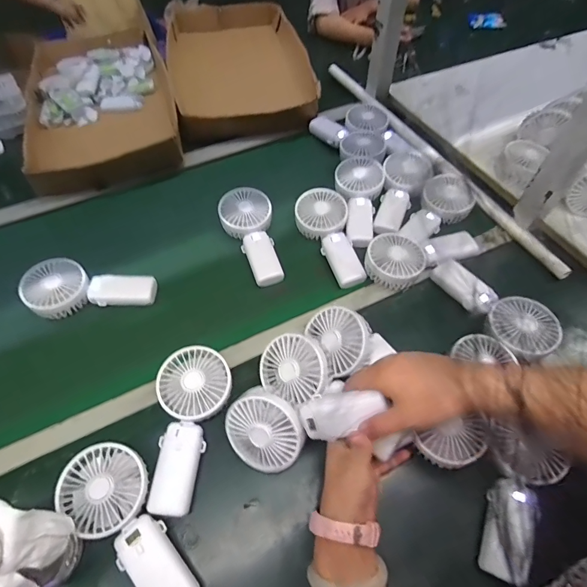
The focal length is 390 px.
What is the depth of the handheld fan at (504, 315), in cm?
54.8
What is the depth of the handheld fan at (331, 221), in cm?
64.4
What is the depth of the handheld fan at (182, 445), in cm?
46.4
